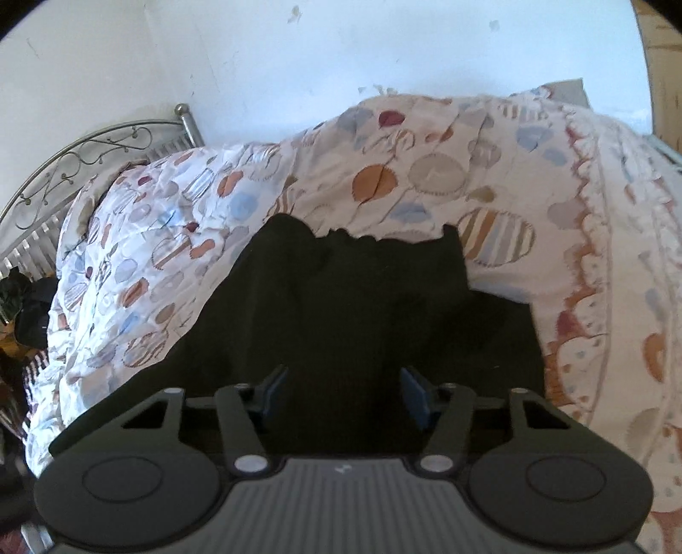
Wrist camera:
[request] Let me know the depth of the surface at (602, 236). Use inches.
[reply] 8.3 inches
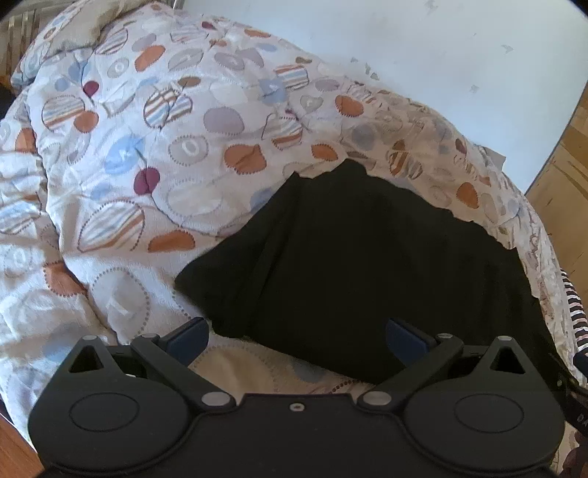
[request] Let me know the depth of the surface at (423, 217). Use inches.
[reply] 14.4 inches
